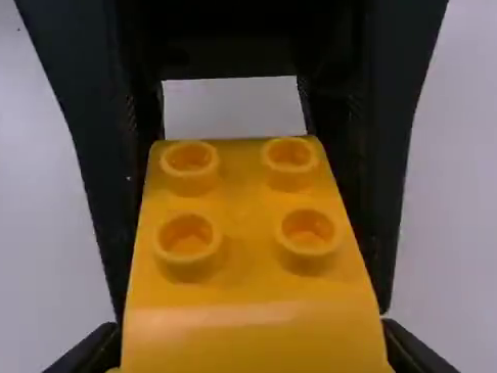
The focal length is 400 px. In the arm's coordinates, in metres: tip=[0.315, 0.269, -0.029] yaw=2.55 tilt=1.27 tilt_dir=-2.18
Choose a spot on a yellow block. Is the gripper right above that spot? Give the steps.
Yellow block: at (254, 331)
Going straight down, the gripper lands at: (252, 344)
Gap right in the image ≈ -0.001 m
Gap up in the image ≈ -0.016 m (measured in the arm's xy plane; from this camera angle, the point appears above the landing spot)
Image right, in the arm's axes = (cos(yaw), sin(yaw)) = (cos(2.55), sin(2.55)) = (-0.830, 0.558)
Image up, in the arm's axes = (-sin(yaw), cos(yaw)) = (-0.558, -0.830)
Move = gap right · image right + gap up · image up = -0.001 · (-0.830, 0.558) + (-0.016) · (-0.558, -0.830) = (0.010, 0.013) m
New position = tip + move = (0.315, 0.269) + (0.010, 0.013) = (0.325, 0.282) m
Distance to move = √(0.010² + 0.013²) = 0.016 m
Lined up (within 0.02 m)? 0.016 < 0.02, so yes
